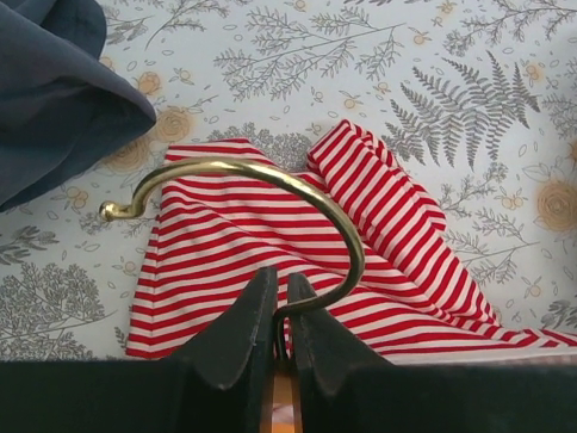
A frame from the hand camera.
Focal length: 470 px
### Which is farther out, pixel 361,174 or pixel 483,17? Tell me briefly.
Pixel 483,17, it's more distant.

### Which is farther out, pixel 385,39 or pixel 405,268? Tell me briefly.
Pixel 385,39, it's more distant.

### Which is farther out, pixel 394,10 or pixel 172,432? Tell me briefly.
Pixel 394,10, it's more distant.

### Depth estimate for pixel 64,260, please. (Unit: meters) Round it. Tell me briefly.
The camera is 0.35 meters from pixel 64,260.

